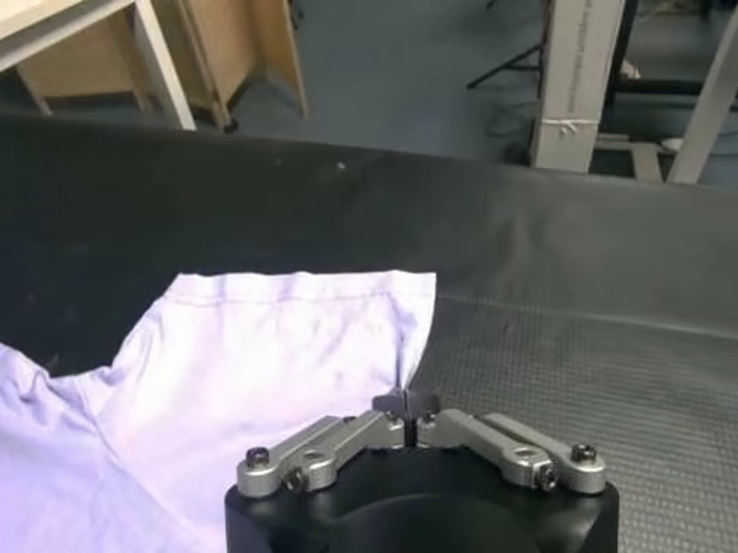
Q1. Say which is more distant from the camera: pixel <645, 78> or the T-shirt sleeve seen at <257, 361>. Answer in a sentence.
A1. Of pixel <645, 78> and the T-shirt sleeve seen at <257, 361>, the one farther from the camera is pixel <645, 78>.

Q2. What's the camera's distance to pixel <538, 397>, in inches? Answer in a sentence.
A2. Pixel <538, 397> lies at roughly 8.7 in from the camera.

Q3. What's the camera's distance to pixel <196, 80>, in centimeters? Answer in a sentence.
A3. From where the picture was taken, pixel <196, 80> is about 195.4 cm away.

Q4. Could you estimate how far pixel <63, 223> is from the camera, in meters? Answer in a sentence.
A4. Along the camera's viewing axis, pixel <63, 223> is 0.354 m out.

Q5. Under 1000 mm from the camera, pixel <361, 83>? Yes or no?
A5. no

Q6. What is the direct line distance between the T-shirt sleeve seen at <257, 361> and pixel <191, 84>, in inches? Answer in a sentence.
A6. A string stretched from the T-shirt sleeve seen at <257, 361> to pixel <191, 84> would measure 79.1 in.

